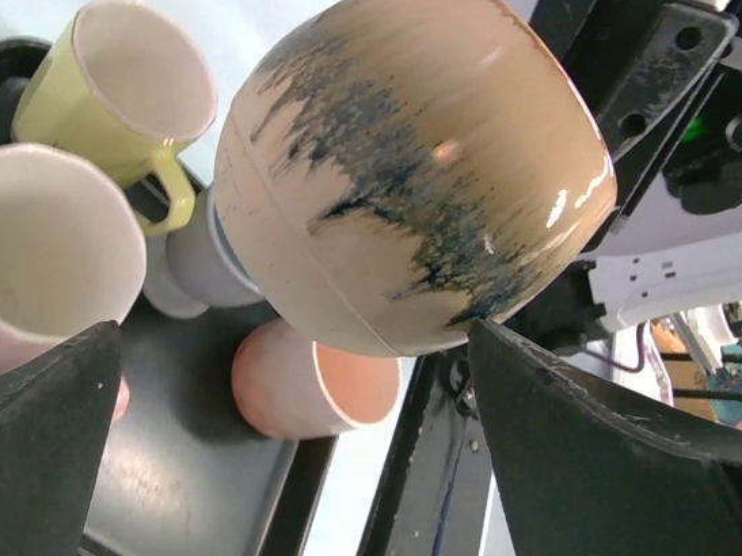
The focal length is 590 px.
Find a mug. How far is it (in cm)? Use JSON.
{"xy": [315, 391], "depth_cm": 35.3}
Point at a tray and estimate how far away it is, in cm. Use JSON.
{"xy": [202, 506], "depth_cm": 36.6}
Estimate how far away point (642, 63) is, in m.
0.207
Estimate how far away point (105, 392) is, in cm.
13.5
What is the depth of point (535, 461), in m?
0.108
